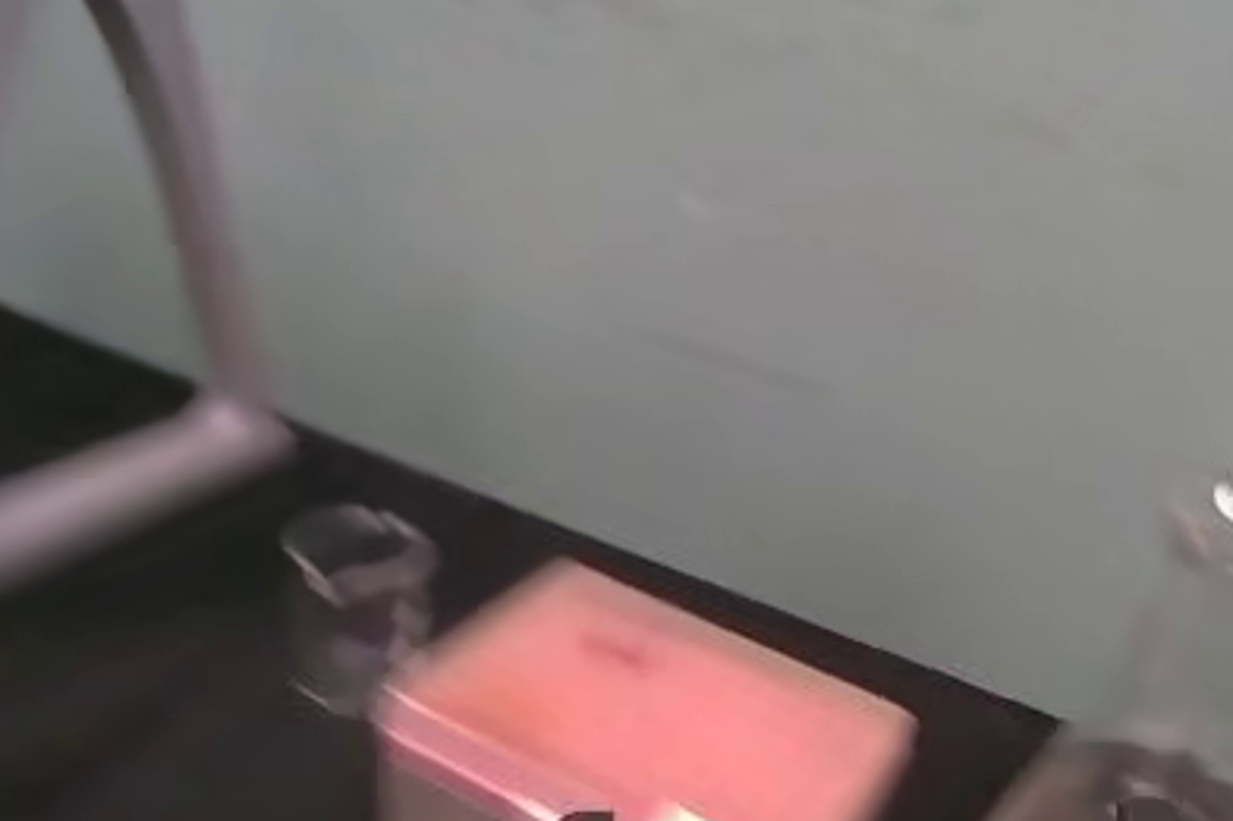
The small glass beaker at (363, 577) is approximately 1.5in in width.
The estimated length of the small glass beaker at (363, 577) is 2.5in.
